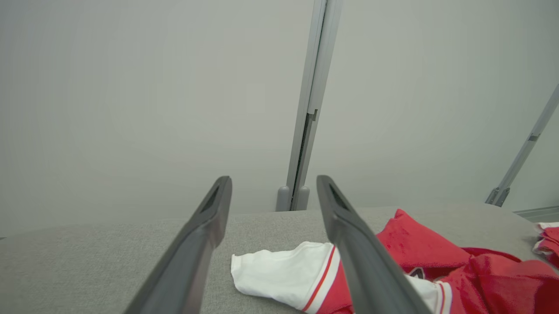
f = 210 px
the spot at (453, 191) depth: 913 mm.
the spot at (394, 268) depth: 60 mm.
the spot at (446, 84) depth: 671 mm.
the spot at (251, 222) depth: 365 mm.
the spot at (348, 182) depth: 772 mm.
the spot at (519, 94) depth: 749 mm.
